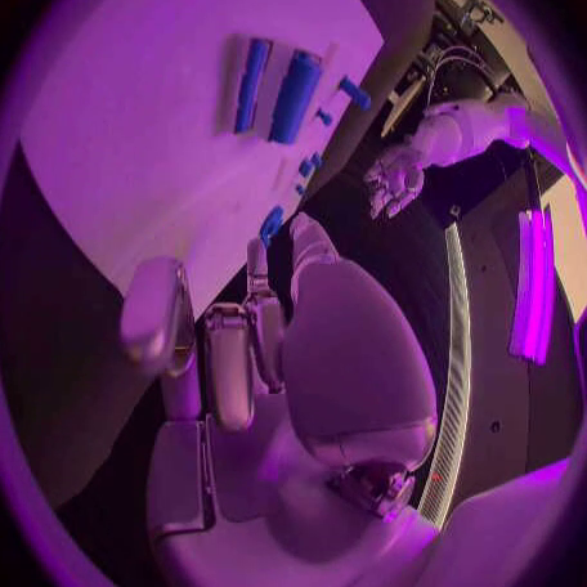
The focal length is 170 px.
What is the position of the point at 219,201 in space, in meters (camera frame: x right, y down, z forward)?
(-0.079, -0.078, 0.164)

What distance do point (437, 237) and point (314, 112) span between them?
2550mm

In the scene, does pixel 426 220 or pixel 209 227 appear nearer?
pixel 209 227

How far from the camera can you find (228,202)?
18.1 cm

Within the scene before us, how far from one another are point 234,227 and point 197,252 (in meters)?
0.069

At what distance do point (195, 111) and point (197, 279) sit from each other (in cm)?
19.0

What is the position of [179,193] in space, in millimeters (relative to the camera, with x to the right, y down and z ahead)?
(-90, -63, 111)

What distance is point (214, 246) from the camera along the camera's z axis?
218mm

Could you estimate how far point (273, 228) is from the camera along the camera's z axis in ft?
1.071

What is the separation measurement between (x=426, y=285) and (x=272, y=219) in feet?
5.549

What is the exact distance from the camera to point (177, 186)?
0.104 meters

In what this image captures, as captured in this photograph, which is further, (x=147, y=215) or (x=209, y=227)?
(x=209, y=227)

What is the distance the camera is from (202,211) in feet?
0.495

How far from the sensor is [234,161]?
143mm

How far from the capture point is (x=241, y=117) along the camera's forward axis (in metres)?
0.097

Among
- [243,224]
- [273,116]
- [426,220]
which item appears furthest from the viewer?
[426,220]

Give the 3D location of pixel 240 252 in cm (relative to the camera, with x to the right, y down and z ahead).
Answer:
(-10.4, -6.3, 32.6)

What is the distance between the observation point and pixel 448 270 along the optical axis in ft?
5.948

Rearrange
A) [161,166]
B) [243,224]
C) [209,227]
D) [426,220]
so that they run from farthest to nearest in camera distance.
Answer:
[426,220] > [243,224] > [209,227] > [161,166]

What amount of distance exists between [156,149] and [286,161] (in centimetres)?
19.4

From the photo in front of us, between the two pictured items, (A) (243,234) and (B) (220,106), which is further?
(A) (243,234)

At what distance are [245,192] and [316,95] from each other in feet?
0.421

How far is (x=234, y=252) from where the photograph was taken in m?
0.299
